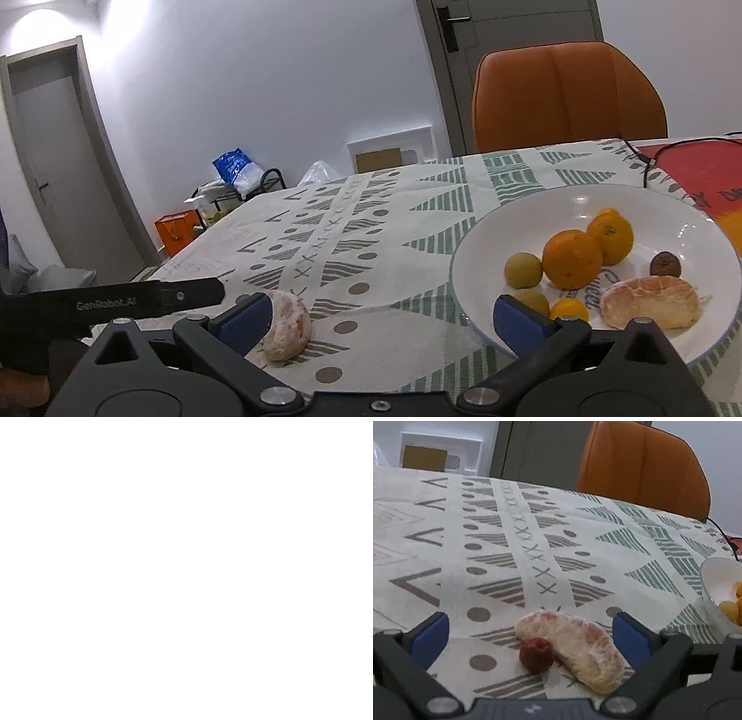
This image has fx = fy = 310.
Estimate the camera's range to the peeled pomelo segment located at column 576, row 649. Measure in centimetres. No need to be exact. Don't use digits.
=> Twenty-two centimetres.
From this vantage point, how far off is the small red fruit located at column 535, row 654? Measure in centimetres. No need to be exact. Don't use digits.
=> Twenty centimetres.
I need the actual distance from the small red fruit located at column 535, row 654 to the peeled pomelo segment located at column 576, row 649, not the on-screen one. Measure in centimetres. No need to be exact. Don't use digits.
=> Three centimetres.
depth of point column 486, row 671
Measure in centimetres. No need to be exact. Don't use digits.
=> Twenty centimetres.
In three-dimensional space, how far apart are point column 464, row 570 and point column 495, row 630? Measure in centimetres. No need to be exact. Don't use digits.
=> Seven centimetres.
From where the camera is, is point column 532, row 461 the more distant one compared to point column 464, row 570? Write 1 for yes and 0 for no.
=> 1
